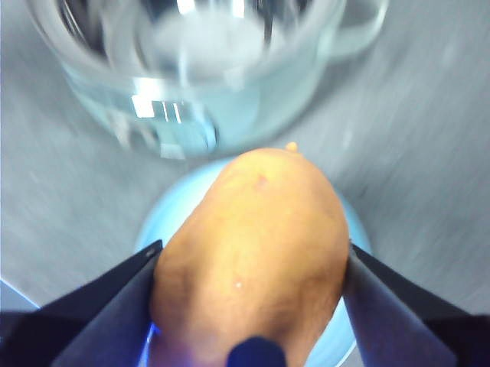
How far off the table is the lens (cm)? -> The camera is at 33.3 centimeters.
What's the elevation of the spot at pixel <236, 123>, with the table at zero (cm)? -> Its height is 7.9 centimeters.
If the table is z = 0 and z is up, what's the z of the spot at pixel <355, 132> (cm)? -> It's 0.0 centimeters up.
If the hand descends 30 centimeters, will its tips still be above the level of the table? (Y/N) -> N
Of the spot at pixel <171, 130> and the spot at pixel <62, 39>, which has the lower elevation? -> It's the spot at pixel <171, 130>.
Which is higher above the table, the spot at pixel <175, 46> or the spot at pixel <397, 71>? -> The spot at pixel <175, 46> is higher.
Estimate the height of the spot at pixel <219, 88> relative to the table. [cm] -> It's 12.9 centimeters up.
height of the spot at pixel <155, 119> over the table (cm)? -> It's 10.4 centimeters up.
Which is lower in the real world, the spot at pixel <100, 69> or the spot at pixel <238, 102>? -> The spot at pixel <238, 102> is lower.
